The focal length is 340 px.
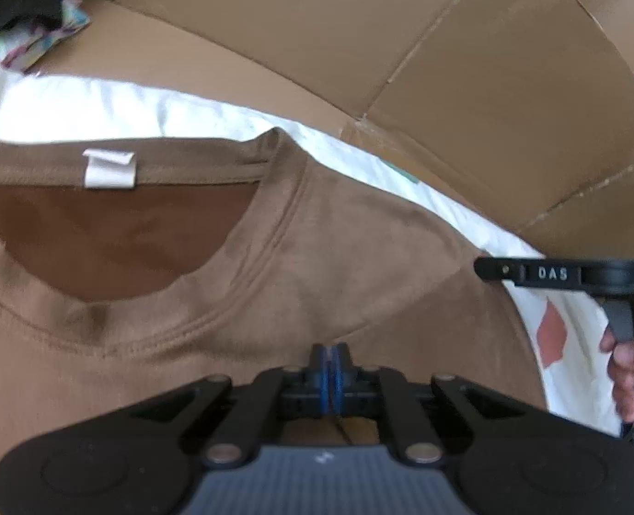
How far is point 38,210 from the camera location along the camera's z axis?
105 mm

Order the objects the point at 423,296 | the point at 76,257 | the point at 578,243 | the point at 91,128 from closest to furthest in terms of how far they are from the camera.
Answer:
the point at 76,257, the point at 91,128, the point at 423,296, the point at 578,243

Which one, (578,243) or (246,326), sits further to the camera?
(578,243)

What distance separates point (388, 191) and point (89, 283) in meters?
0.186

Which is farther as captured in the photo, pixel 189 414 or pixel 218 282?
pixel 218 282

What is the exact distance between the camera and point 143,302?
117 millimetres

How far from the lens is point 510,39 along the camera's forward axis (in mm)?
195

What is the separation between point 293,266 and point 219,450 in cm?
10.7

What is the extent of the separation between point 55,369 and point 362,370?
10.8 centimetres

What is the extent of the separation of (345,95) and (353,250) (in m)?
0.172

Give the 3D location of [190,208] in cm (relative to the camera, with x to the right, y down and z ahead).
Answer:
(-5.7, -2.2, 14.4)

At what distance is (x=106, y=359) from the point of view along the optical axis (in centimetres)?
10.0

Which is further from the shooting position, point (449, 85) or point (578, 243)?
point (578, 243)

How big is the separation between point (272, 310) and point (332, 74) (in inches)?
8.72

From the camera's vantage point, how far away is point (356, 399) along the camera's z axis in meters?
0.090

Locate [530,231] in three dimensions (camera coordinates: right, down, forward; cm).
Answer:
(23.4, -2.8, 31.7)

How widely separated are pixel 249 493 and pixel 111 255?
10.9 cm

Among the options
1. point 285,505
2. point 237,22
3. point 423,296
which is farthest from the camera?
point 237,22

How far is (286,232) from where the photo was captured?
0.532ft

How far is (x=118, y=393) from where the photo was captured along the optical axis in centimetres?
9.7

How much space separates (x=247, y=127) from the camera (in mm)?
182

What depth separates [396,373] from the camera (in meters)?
0.094

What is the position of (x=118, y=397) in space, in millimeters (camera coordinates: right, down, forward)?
(-70, 49, 96)
